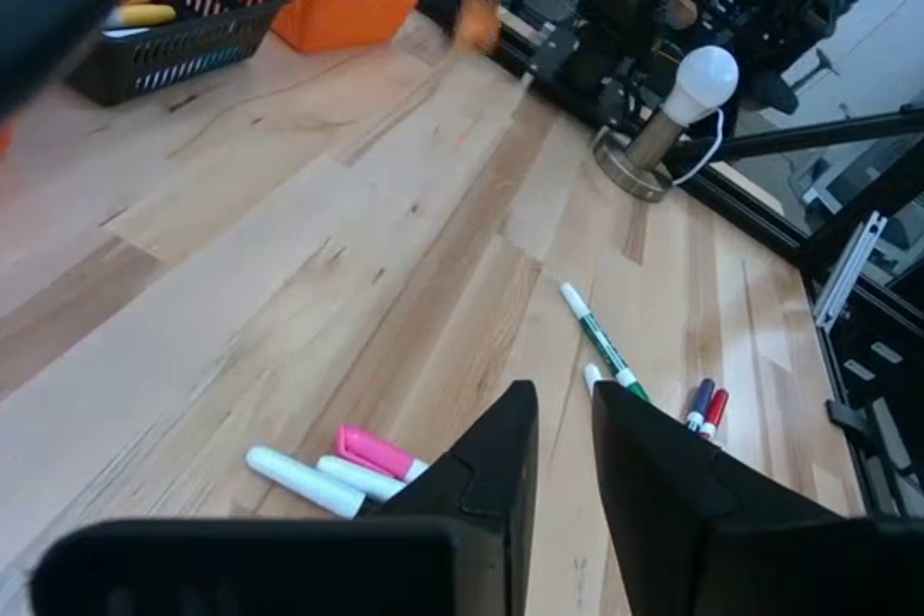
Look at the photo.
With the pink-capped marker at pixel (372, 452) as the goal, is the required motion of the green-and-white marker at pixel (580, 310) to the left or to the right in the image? left
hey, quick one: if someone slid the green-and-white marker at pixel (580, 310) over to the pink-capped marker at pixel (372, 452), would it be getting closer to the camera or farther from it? closer
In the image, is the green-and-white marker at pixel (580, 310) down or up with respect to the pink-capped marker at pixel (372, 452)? up
